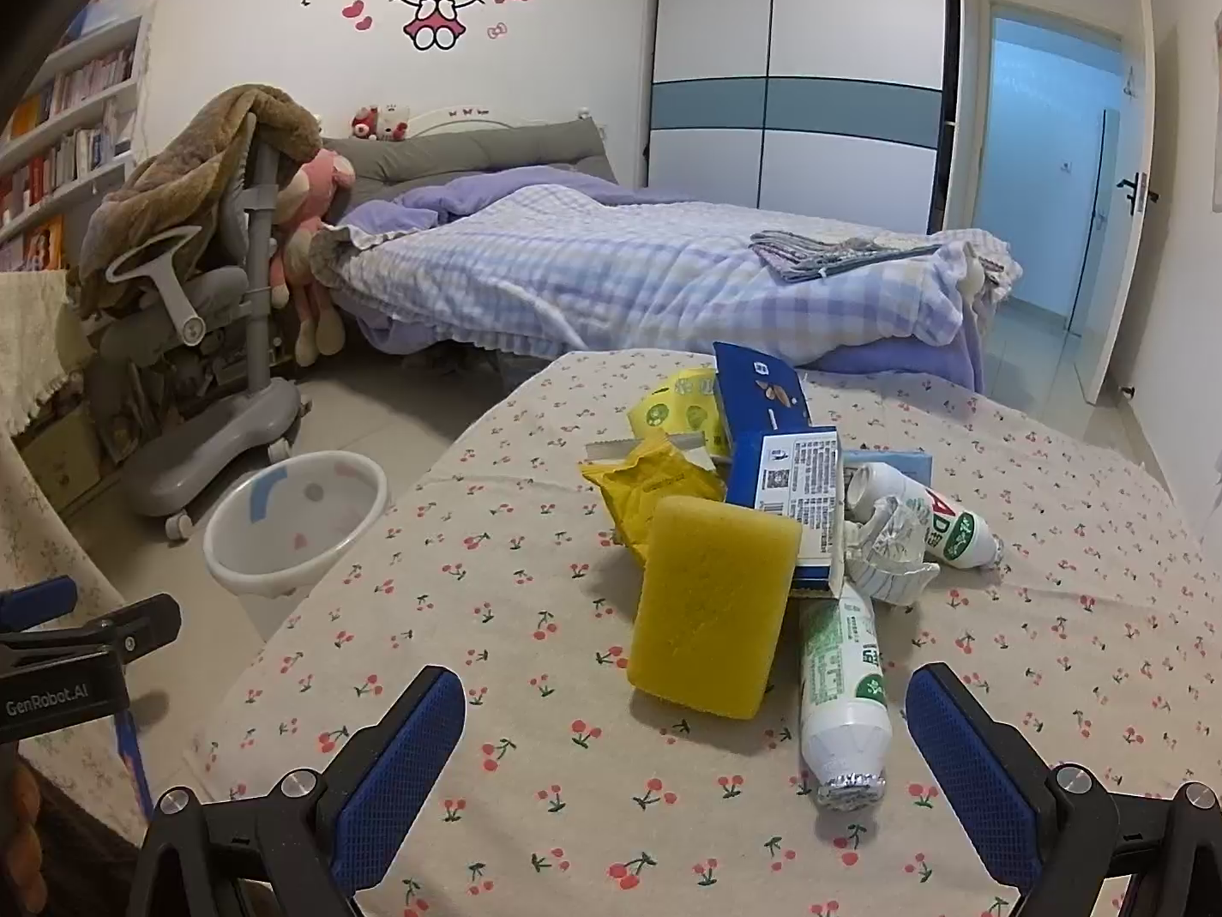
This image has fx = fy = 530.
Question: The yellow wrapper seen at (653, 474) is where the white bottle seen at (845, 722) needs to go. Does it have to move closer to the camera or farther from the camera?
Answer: farther

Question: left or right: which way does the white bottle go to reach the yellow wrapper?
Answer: left

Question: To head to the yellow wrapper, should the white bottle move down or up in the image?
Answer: up

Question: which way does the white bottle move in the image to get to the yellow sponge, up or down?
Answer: up

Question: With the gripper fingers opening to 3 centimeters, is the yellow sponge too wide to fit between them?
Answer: Yep

